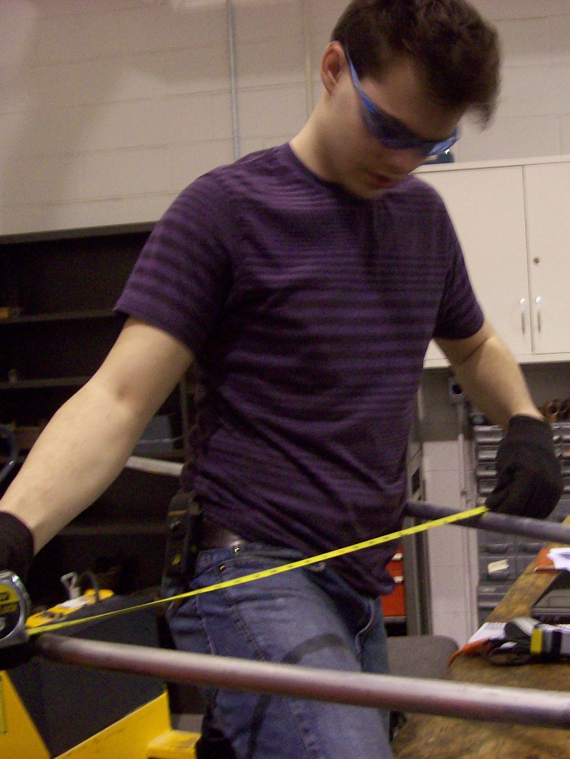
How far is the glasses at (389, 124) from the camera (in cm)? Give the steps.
Edge pixels: (347, 63), (458, 136)
True size ≈ 17.2 cm
Size in the image = √((458 − 347)² + (136 − 63)²) = 133 px
Focal length ≈ 1050 px
Depth = focal length × true size ÷ size in the image = 1050 × 17.2 ÷ 133 = 135.8 cm
